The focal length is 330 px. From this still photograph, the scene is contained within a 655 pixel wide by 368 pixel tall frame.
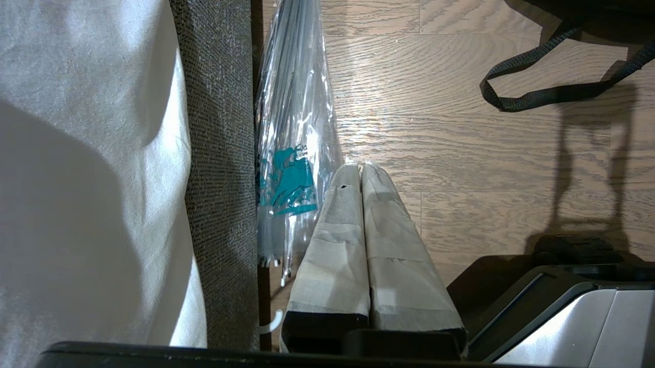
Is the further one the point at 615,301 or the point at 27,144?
the point at 615,301

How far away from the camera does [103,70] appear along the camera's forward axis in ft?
0.582

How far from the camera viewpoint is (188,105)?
26.4cm

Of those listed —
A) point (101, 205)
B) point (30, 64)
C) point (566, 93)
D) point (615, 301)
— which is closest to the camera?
point (30, 64)

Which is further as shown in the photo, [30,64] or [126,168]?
[126,168]

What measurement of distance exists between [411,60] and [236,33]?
1.002 ft

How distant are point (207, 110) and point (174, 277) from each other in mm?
147

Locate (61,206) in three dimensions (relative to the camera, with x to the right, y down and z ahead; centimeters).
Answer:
(-13.1, 0.8, 16.0)

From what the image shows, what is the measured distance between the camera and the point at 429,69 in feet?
1.824

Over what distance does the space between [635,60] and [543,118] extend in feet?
0.537

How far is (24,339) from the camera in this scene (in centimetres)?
14.6

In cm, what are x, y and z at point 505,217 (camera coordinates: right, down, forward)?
(29.9, 4.6, 56.3)

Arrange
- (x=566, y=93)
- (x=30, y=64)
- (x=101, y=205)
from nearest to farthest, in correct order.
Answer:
(x=30, y=64), (x=101, y=205), (x=566, y=93)

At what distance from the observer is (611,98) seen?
54.2 cm

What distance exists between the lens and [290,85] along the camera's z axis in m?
0.518

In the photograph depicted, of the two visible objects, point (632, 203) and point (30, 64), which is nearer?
point (30, 64)

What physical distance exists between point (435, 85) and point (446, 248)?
28.0 cm

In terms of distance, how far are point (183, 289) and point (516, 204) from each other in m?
0.531

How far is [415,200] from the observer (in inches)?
22.43

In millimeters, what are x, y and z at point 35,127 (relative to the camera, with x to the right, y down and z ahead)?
(-133, -29, 147)

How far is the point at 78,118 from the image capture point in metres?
0.165

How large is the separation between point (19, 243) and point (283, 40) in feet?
1.557

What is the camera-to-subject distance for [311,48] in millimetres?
526
